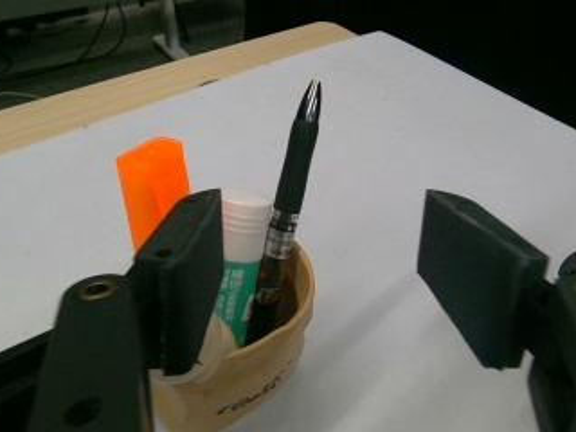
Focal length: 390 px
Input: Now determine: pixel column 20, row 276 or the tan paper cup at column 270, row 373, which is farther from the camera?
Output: pixel column 20, row 276
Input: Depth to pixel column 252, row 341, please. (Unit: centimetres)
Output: 17.5 cm
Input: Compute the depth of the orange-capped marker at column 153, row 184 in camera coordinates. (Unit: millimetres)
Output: 129 mm
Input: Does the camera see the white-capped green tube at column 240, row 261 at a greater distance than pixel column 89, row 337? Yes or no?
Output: yes
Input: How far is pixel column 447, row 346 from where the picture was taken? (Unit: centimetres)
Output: 23.0 cm
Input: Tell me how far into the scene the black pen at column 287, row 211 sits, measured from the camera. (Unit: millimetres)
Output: 162 mm
